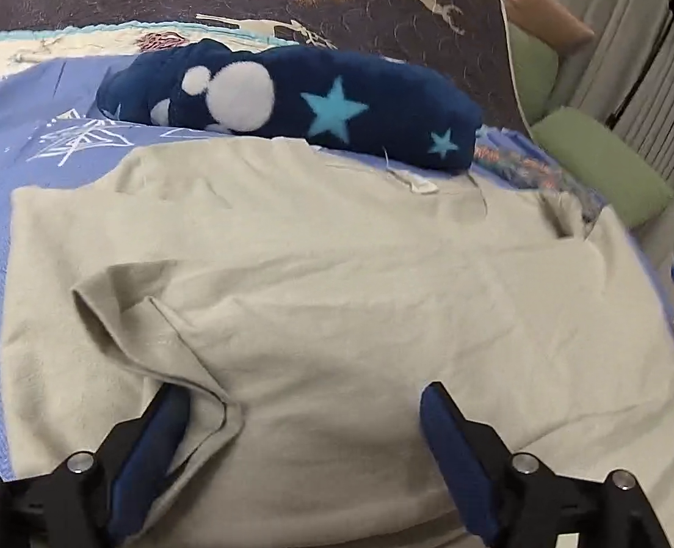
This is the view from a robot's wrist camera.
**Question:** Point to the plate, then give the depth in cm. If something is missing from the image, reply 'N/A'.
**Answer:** N/A

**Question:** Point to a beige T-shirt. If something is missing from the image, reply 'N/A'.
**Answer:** [341, 291]

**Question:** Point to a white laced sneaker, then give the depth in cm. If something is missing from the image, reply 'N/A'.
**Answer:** N/A

